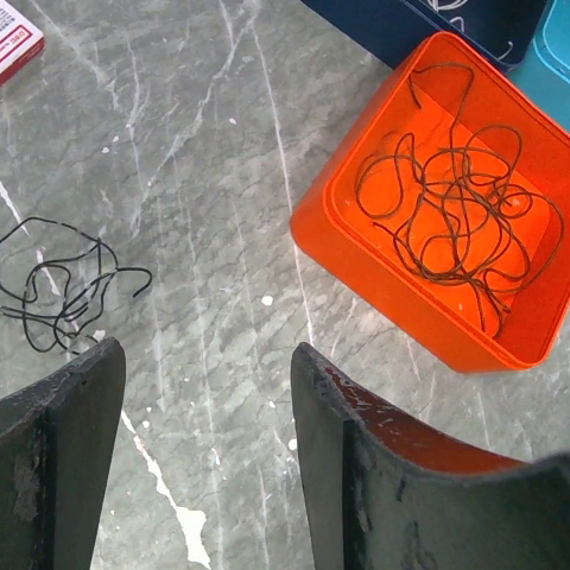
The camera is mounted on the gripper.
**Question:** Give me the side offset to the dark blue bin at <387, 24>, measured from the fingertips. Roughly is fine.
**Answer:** 5 in right

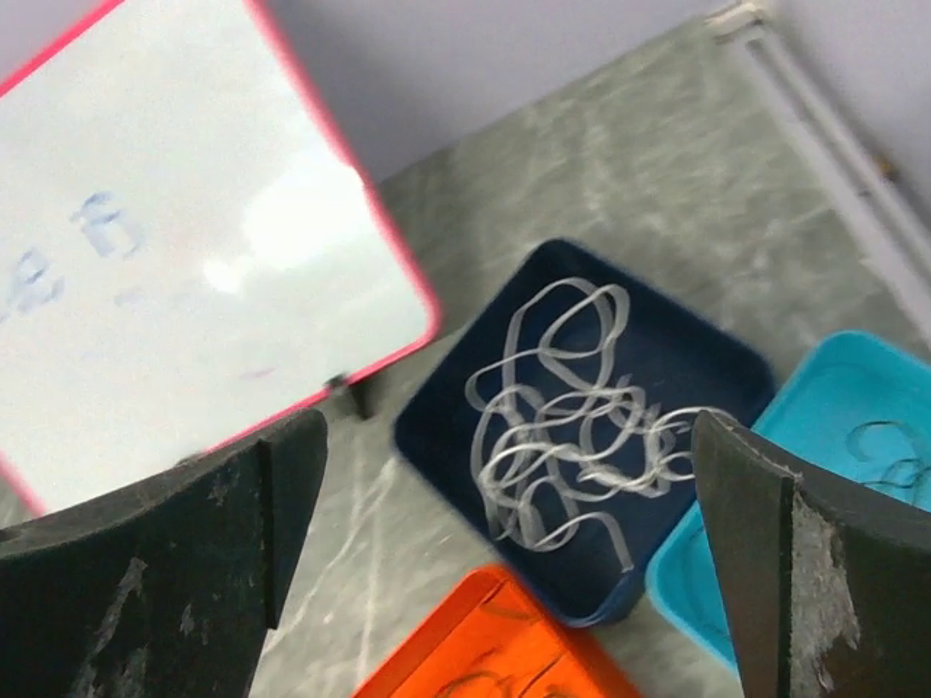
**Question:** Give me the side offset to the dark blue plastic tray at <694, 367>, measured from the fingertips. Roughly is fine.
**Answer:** 4 in right

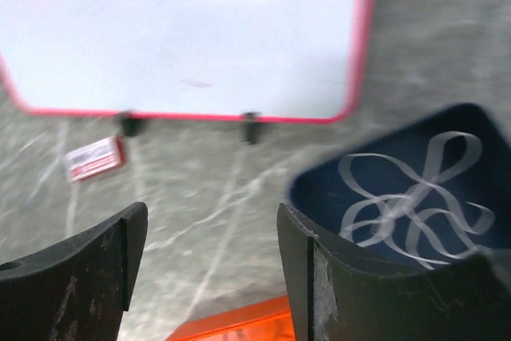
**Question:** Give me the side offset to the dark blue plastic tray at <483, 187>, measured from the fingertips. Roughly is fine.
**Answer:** 10 in right

